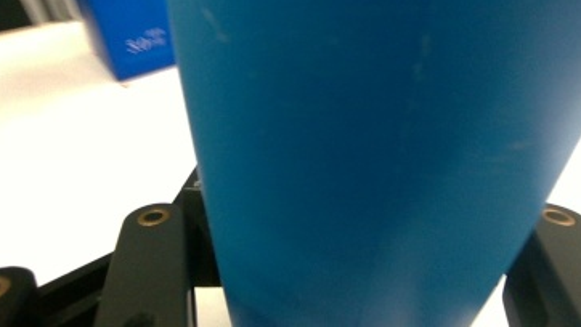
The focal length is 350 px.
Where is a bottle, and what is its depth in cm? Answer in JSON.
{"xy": [377, 87], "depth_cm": 3.8}
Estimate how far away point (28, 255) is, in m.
0.177
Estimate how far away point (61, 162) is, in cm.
23.4
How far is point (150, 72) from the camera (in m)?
0.336
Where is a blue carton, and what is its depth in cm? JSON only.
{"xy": [124, 15], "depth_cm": 29.7}
